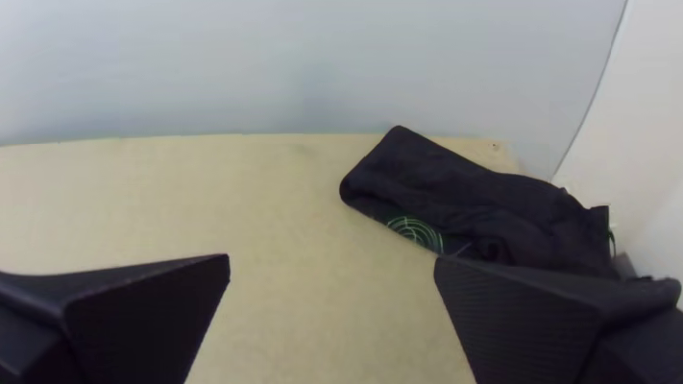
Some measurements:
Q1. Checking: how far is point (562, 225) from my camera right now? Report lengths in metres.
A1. ~0.305 metres

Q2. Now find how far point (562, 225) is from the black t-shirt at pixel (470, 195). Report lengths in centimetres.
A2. ~11.5 centimetres

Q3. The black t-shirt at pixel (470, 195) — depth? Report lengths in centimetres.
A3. ~33.8 centimetres

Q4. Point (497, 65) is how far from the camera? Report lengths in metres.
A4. ~0.480 metres

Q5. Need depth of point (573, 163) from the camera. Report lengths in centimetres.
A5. ~67.1 centimetres

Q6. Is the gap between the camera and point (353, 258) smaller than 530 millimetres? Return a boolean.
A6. True

